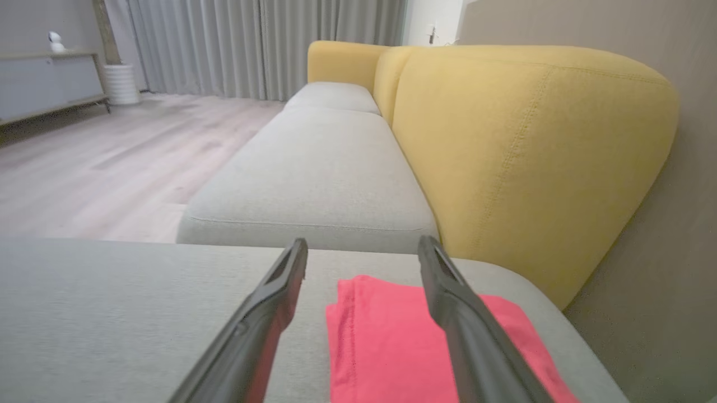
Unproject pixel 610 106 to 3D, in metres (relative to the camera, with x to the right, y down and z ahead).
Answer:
(0.367, -0.171, 0.386)

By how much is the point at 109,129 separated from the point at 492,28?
260.8 cm

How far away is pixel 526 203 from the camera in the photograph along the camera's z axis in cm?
46.7

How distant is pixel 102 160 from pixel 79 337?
181.9cm

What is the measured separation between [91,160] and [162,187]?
0.64 meters

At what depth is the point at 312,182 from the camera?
2.092 ft

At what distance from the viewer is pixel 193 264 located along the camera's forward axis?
36.6 cm

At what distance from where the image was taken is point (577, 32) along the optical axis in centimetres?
63.9

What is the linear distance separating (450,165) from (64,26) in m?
3.35

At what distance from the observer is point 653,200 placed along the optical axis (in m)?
0.47

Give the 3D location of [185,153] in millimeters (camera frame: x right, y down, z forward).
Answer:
(-1086, -438, 1707)

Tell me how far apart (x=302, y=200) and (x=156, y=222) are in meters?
0.84

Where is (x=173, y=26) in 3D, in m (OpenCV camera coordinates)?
(-2.083, -2.220, 2.991)

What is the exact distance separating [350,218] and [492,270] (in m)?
0.28

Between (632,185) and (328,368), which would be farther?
(632,185)

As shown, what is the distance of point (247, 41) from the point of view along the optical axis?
121.92 inches

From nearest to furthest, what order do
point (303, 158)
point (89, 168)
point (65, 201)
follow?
point (303, 158)
point (65, 201)
point (89, 168)

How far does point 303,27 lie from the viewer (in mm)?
3047

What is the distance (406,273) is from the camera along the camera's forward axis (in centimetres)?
39.8

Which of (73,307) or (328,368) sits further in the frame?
(73,307)

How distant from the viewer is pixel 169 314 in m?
0.29

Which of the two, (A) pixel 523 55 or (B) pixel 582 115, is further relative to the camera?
(A) pixel 523 55

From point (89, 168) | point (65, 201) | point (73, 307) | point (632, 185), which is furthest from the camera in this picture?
point (89, 168)
